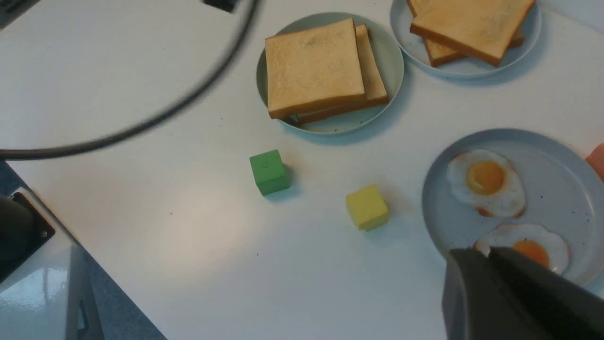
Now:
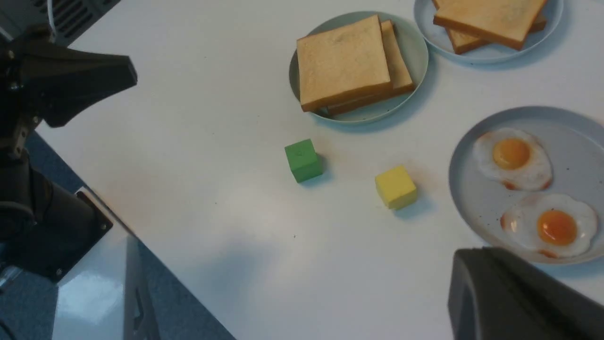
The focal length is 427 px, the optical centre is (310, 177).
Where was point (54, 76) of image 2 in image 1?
moved
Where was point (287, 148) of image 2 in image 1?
[252, 159]
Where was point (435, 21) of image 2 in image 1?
[411, 30]
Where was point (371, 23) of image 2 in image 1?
[345, 27]
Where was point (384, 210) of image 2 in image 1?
[354, 231]
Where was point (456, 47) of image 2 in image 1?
[432, 59]
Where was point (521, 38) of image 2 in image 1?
[499, 55]
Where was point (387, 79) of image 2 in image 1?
[361, 90]
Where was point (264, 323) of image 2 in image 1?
out of view
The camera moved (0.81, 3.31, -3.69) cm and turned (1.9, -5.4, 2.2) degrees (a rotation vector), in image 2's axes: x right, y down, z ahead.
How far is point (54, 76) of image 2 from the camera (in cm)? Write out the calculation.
Same point in image 1: it moved, so can't triangulate
Depth ≈ 32.2 cm
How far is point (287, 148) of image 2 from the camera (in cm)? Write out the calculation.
Same point in image 1: (252, 159)
Lens distortion: small
With the camera's turn undone = (252, 159) rotated by (-1.9, 5.4, -2.2) degrees = (292, 175)
Shift in y = 175 − 148 = 27 px
Pixels from centre = 175 − 177 = -2 px
Depth = (focal length × move down − pixels from centre × move ahead) / shift = (427 × 3.31 − (-2) × (-3.69)) / 27 = (1413.37 − 7.38) / 27 = 1405.99 / 27 = 52.1 cm
